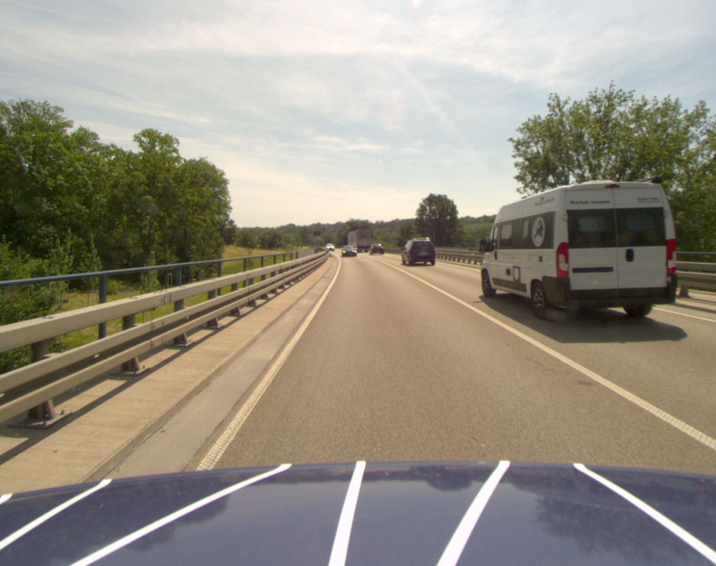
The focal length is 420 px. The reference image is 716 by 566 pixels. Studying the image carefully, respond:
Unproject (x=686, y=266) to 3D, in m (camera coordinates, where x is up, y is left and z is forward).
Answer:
(0.23, -4.40, 5.64)

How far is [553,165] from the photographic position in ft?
126

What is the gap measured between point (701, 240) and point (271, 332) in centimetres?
698

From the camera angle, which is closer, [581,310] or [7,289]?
[581,310]

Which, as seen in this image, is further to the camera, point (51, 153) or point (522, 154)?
point (51, 153)

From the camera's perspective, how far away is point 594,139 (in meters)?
35.0

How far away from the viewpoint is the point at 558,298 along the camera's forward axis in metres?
7.14

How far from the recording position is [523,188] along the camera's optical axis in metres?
41.9

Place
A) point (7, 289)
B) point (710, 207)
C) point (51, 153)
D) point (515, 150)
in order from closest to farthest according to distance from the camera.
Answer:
point (710, 207) < point (7, 289) < point (515, 150) < point (51, 153)

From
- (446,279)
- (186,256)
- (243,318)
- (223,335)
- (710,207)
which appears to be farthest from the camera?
(186,256)

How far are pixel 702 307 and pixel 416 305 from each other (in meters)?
6.34

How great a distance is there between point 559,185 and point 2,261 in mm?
43400

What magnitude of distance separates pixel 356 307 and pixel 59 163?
53148mm

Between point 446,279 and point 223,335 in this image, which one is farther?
point 446,279

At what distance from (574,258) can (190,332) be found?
5685 mm

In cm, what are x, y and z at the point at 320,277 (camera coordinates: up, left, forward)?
(28, 178, 2029)

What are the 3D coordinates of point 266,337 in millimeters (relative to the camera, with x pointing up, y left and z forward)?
(-977, 1669, 7899)

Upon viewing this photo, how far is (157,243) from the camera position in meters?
56.2

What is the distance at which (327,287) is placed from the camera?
16677mm

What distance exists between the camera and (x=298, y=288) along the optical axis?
15.5 metres

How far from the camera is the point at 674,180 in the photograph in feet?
18.3

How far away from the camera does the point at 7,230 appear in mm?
49257

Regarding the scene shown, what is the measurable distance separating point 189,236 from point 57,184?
56.1 feet
